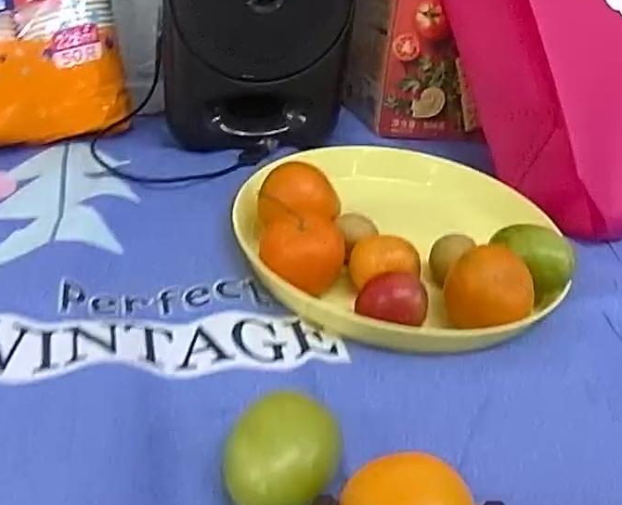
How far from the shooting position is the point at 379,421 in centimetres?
27.8

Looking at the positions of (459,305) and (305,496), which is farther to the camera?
(459,305)

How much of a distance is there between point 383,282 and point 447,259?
2.16 inches

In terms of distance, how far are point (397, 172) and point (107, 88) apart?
0.226m

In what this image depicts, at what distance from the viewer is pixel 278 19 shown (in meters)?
0.462

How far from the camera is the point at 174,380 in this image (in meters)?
0.287

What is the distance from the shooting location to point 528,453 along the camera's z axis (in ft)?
0.875

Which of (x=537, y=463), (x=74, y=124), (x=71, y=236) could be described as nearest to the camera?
(x=537, y=463)

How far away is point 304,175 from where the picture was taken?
37.5cm

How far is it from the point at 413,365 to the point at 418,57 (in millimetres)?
291

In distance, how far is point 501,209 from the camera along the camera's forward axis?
0.437 m

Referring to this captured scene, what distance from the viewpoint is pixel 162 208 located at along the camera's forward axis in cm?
41.7

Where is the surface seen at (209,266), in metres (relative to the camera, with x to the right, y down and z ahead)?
(-0.054, 0.007, 0.367)

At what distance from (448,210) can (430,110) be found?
0.428 ft

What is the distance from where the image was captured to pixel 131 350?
298 mm

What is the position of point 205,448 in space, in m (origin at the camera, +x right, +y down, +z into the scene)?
(-0.042, 0.074, 0.256)

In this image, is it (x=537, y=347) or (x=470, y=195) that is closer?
(x=537, y=347)

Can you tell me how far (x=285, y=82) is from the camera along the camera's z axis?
0.484 meters

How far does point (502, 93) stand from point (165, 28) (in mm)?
235

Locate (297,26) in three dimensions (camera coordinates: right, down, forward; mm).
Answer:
(-13, -159, 467)

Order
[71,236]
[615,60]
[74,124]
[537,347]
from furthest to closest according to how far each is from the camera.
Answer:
[74,124]
[615,60]
[71,236]
[537,347]

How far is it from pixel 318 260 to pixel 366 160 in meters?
0.147

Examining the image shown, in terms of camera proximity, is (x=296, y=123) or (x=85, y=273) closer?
(x=85, y=273)
